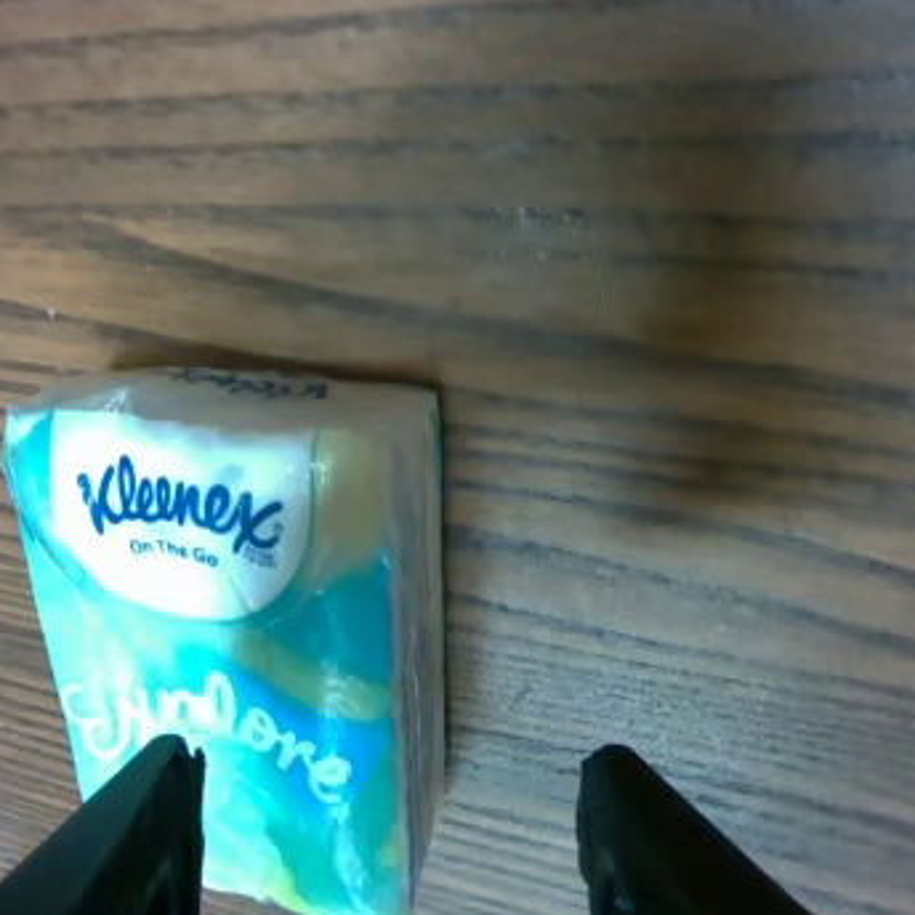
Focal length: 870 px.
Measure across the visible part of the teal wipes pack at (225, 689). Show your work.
Physical span ≈ 7.2 cm
Opposite edges: (220, 370), (229, 889)
Span in the image = √((229 − 220)² + (889 − 370)²) = 519 px
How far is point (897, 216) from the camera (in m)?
0.095
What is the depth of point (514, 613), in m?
0.126
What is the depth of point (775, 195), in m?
0.098
